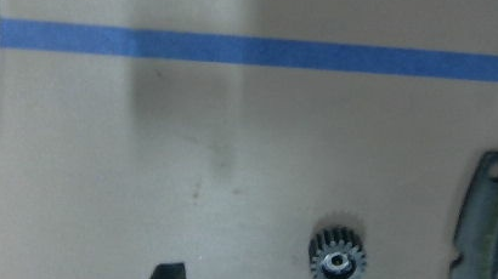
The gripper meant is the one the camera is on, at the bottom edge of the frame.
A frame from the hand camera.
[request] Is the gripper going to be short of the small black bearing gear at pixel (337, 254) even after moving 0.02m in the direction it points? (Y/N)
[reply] Y
